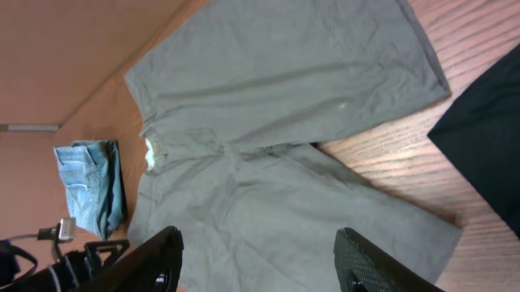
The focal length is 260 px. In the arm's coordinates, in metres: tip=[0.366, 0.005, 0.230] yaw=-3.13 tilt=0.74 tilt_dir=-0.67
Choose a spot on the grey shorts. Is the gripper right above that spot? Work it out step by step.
Grey shorts: at (276, 122)
Going straight down, the gripper lands at: (384, 178)
Offset right in the image: about -0.142 m
Offset up in the image: about 0.072 m
Image right, in the arm's axes = (cos(yaw), sin(yaw)) = (cos(-3.13), sin(-3.13)) = (-1.000, -0.012)
Image up, in the arm's axes = (-sin(yaw), cos(yaw)) = (0.012, -1.000)
Move = offset right * image right + offset up * image up = -0.142 * (-1.000, -0.012) + 0.072 * (0.012, -1.000) = (0.143, -0.070) m
Target = tip + move = (0.366, 0.005) + (0.143, -0.070) = (0.509, -0.065) m
Distance to move = sqrt(0.143^2 + (-0.070)^2) = 0.159 m
Lined up (within 0.02 m)? 0.159 >= 0.02, so no
